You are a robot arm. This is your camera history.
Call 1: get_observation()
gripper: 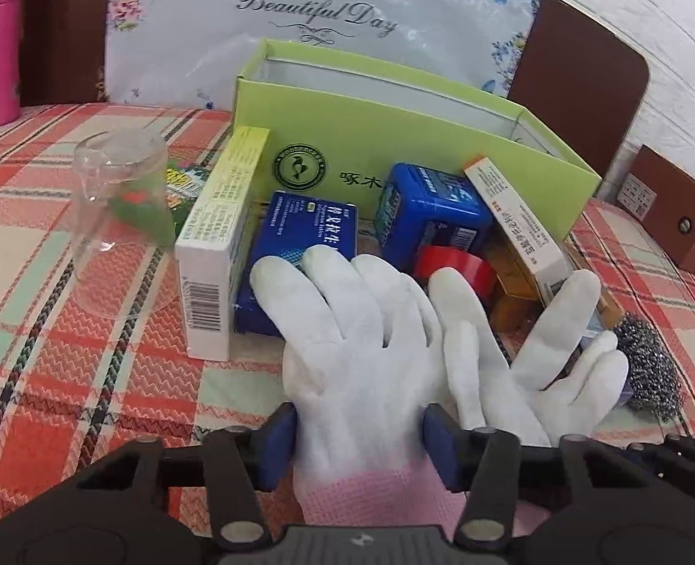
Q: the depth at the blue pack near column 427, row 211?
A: Approximately 229 mm
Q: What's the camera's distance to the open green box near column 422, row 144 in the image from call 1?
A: Approximately 254 mm
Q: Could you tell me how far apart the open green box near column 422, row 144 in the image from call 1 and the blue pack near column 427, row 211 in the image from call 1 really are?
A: Approximately 56 mm
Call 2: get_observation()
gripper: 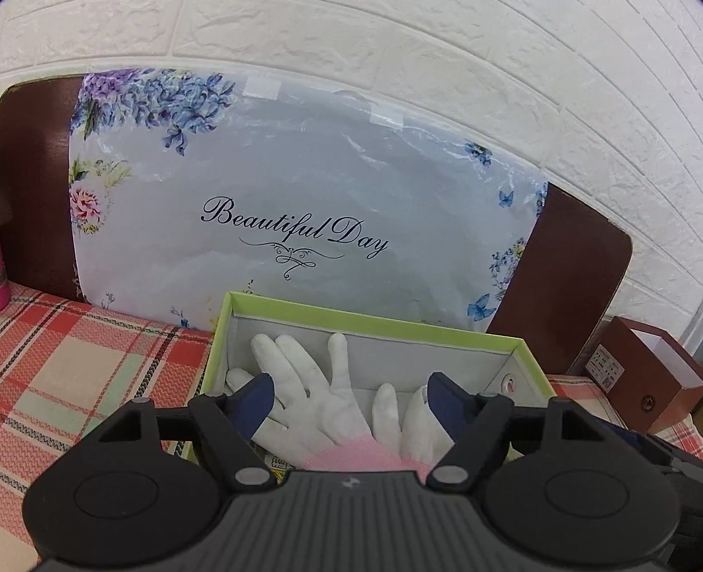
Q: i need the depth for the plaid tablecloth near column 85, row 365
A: Approximately 232 mm
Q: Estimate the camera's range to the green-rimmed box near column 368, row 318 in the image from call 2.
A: Approximately 267 mm
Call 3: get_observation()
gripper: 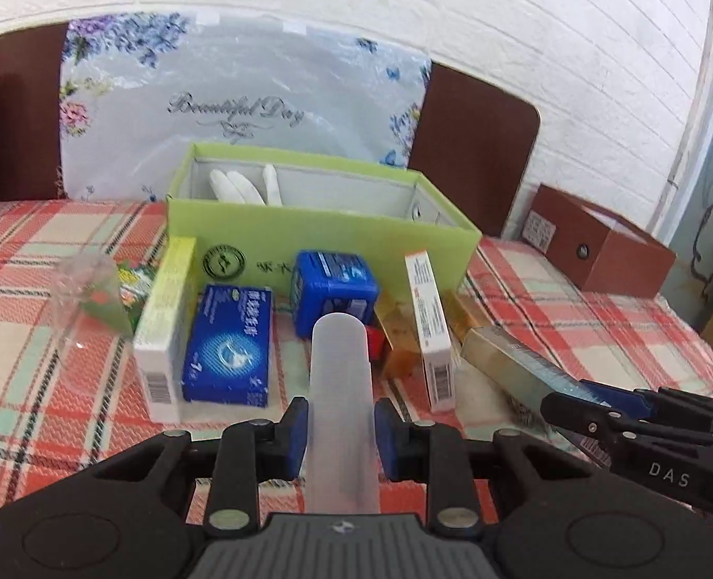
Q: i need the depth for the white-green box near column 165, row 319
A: Approximately 194 mm
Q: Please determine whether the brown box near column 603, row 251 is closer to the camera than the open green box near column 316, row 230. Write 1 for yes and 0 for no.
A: 0
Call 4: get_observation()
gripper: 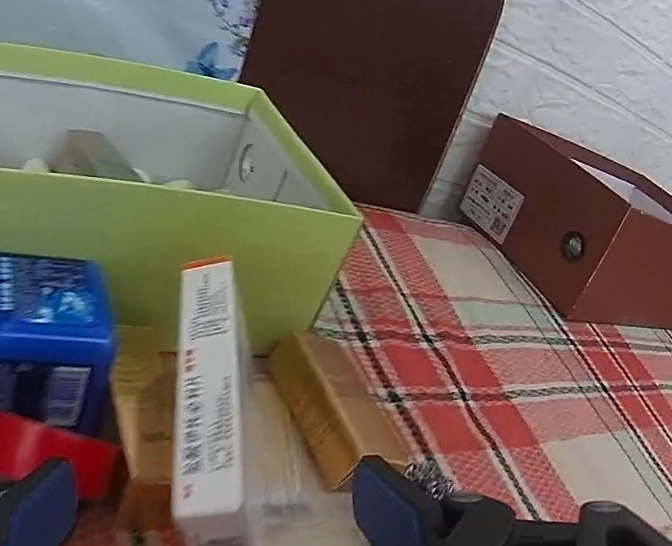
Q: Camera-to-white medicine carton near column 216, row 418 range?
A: Approximately 168 mm
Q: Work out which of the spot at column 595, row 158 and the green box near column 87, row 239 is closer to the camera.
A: The green box near column 87, row 239
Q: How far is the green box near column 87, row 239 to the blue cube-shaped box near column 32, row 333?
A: Approximately 55 mm
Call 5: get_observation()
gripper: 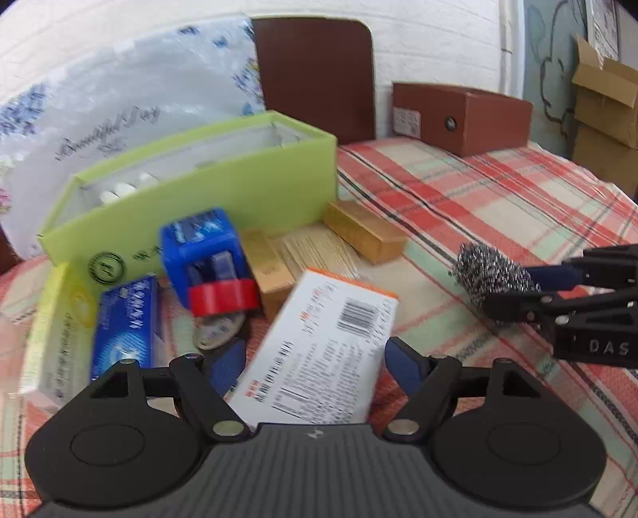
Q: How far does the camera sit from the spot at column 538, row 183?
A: Approximately 372 mm
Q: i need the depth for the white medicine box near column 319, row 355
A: Approximately 152 mm
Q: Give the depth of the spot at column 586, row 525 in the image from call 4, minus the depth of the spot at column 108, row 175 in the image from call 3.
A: -338 mm
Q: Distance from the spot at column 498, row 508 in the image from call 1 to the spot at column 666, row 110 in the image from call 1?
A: Approximately 699 mm
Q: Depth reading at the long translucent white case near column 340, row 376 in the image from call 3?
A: Approximately 151 mm
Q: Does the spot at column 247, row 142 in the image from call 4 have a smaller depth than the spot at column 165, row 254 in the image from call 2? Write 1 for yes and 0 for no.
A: 0
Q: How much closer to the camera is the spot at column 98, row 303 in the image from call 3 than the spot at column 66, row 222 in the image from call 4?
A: 40 mm
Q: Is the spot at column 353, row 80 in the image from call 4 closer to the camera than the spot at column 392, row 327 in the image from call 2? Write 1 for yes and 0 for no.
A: 0
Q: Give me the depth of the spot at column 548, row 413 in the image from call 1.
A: Approximately 163 mm
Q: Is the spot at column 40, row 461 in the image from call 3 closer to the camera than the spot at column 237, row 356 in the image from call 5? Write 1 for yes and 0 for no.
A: 0
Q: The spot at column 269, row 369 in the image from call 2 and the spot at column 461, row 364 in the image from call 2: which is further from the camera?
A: The spot at column 461, row 364 in the image from call 2
